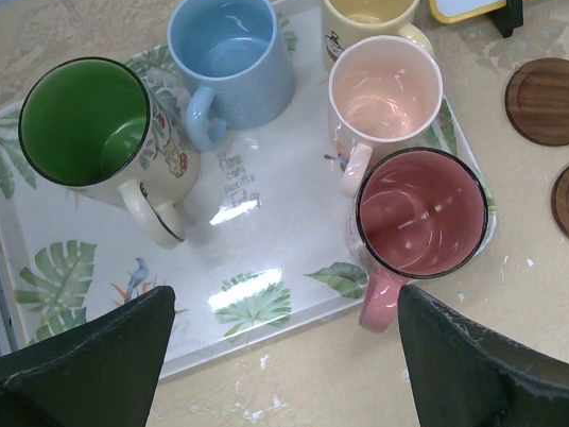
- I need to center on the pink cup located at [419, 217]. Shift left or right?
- Right
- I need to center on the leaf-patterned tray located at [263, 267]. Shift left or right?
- Left
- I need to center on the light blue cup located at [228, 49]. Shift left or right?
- Left
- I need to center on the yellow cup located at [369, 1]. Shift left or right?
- Right
